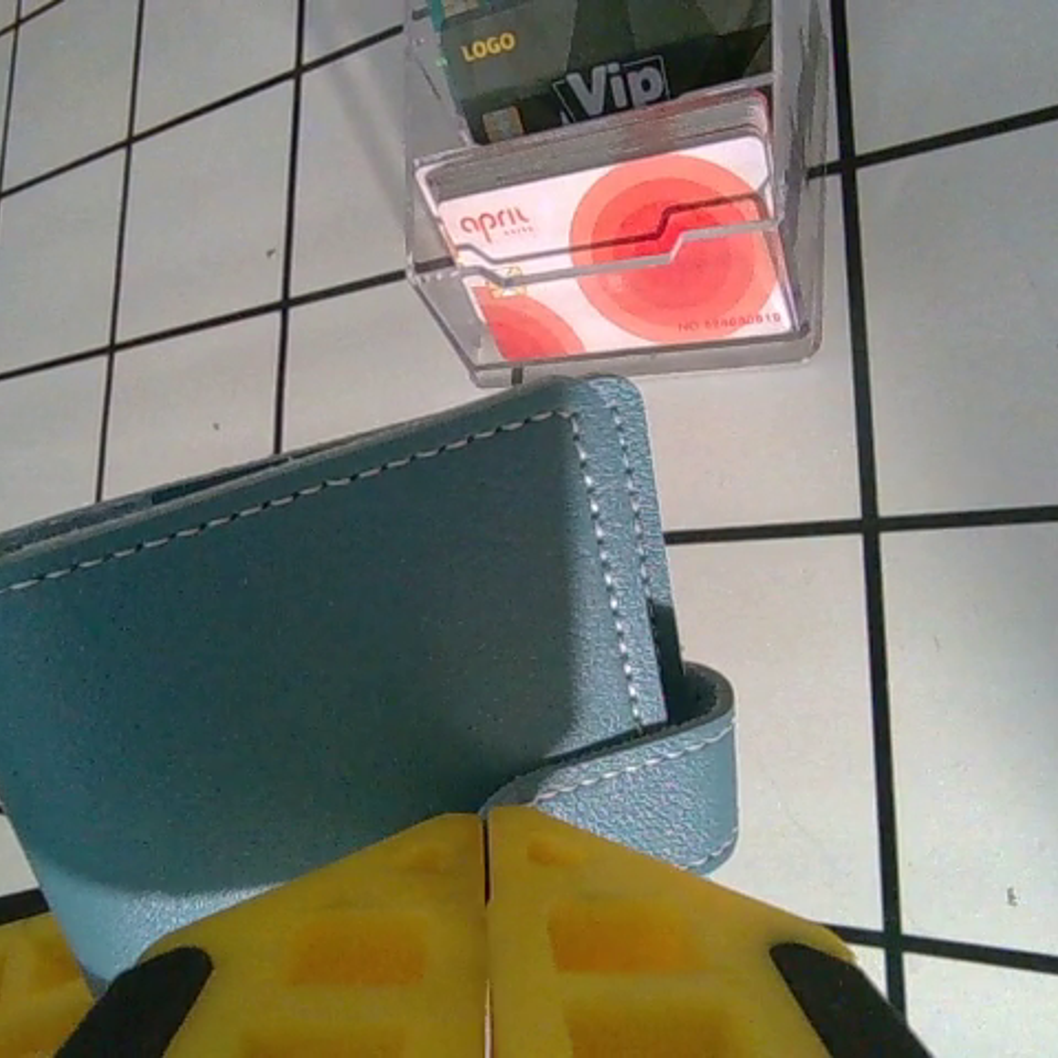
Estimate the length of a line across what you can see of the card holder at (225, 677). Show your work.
Actual size: about 7.2 cm
Edges: (1, 798), (672, 612)
Size in the image = sqrt((672 - 1)^2 + (798 - 612)^2) = 696 px
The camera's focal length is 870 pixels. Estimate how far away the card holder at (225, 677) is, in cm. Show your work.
Depth = focal length * actual size / size in the image = 870 * 7.2 / 696 = 9.0 cm
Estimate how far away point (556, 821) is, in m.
0.086
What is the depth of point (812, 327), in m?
0.229
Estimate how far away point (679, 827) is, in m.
0.101
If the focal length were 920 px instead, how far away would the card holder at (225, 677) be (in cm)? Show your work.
Depth = focal length * actual size / size in the image = 920 * 7.2 / 696 = 9.5 cm
